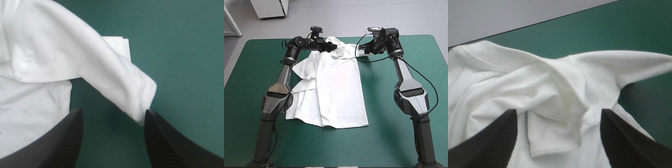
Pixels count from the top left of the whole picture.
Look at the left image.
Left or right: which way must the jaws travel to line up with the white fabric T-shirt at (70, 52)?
Left for the white fabric T-shirt at (70, 52).
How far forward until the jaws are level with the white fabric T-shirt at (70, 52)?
The white fabric T-shirt at (70, 52): 3.2 inches.
